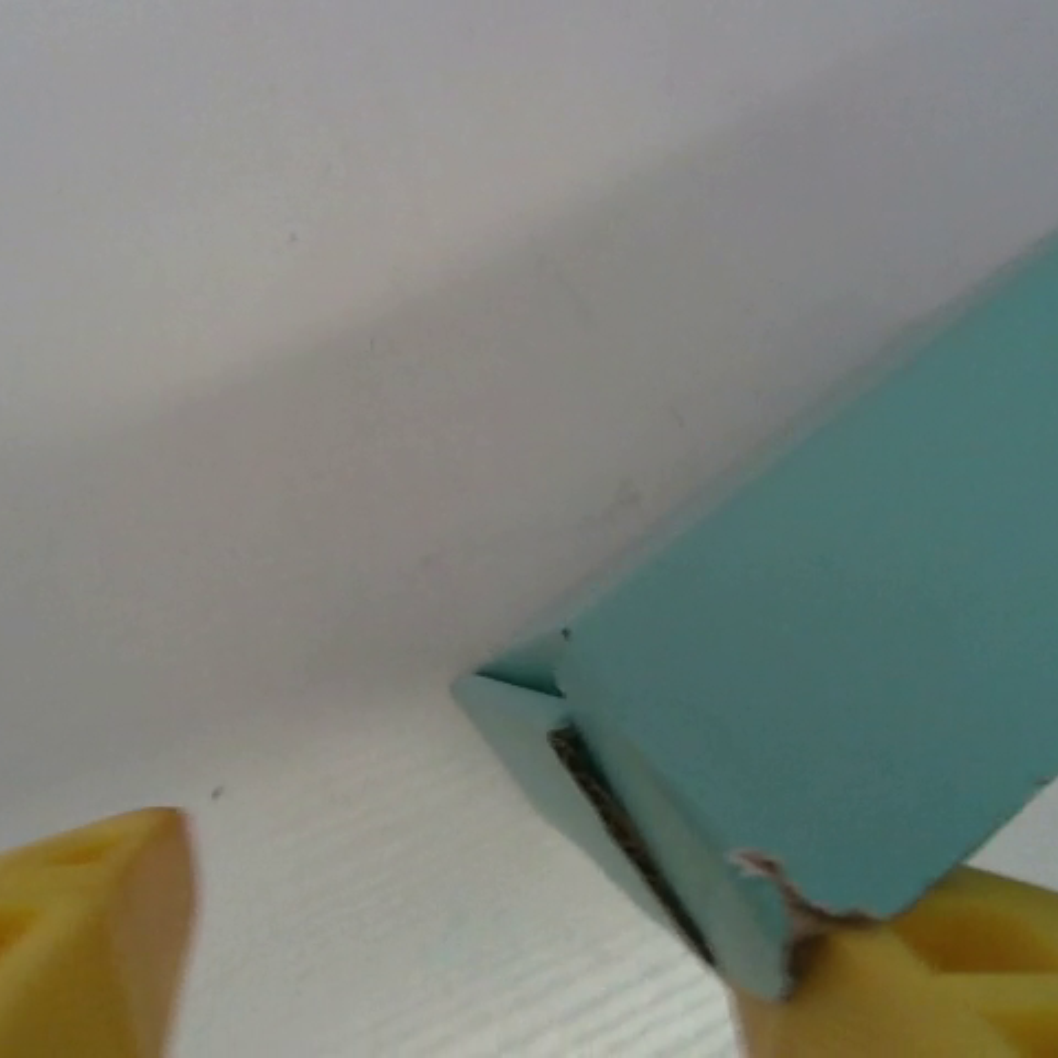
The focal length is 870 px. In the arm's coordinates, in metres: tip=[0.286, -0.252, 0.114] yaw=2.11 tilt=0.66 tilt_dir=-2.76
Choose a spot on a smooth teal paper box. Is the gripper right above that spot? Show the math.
Smooth teal paper box: at (851, 666)
Spot straight below the gripper: (414, 775)
Error right in the image ≈ 0.031 m
Error up in the image ≈ 0.019 m
Image right, in the arm's axes = (cos(yaw), sin(yaw)) = (cos(2.11), sin(2.11)) = (-0.513, 0.858)
Image up, in the arm's axes = (-sin(yaw), cos(yaw)) = (-0.858, -0.513)
Move = error right · image right + error up · image up = 0.031 · (-0.513, 0.858) + 0.019 · (-0.858, -0.513) = (-0.032, 0.017) m
New position = tip + move = (0.286, -0.252) + (-0.032, 0.017) = (0.254, -0.235) m
Length of the move = √((-0.032)² + 0.017²) = 0.036 m
Lined up (within 0.02 m)? 0.036 ≥ 0.02, so no
